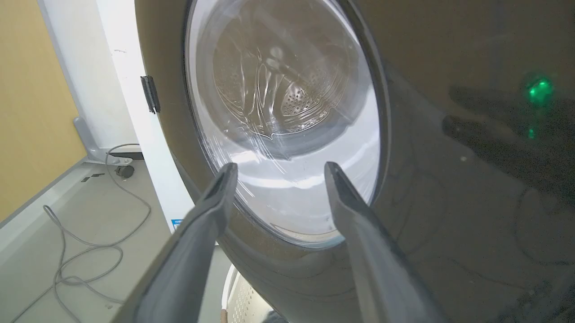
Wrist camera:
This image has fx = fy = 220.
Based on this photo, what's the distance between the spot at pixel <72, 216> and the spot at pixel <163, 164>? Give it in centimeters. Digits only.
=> 60.5
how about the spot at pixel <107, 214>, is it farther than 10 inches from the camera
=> Yes.
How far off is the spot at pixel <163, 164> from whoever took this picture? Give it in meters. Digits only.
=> 0.471
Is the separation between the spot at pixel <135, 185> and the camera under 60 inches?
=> Yes.
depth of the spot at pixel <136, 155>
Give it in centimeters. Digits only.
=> 102.0
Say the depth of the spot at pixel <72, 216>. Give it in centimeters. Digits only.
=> 75.0
